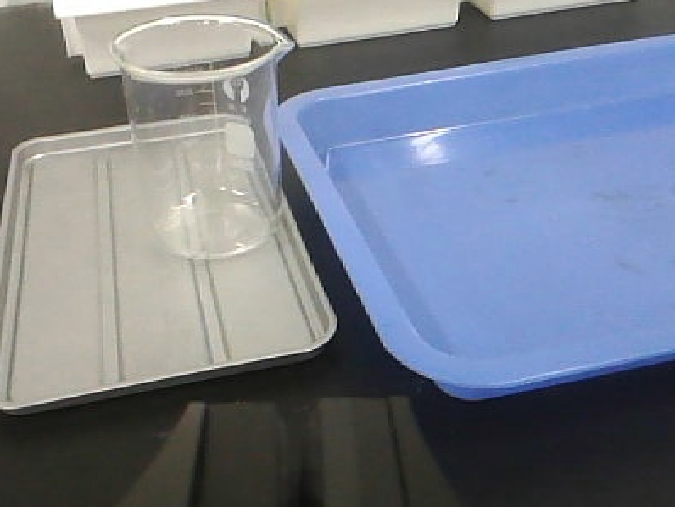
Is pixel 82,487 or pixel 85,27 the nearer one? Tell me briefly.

Out of pixel 82,487 and pixel 85,27, closest to the camera is pixel 82,487.

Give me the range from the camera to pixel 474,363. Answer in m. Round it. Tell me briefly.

The distance from the camera to pixel 474,363 is 0.30 m.

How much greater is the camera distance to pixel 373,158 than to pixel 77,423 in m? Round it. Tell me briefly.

The extra depth of pixel 373,158 over pixel 77,423 is 0.16 m.

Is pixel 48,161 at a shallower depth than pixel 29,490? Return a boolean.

False

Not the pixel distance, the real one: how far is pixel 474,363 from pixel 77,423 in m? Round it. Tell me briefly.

From pixel 474,363 to pixel 77,423 it is 0.15 m.

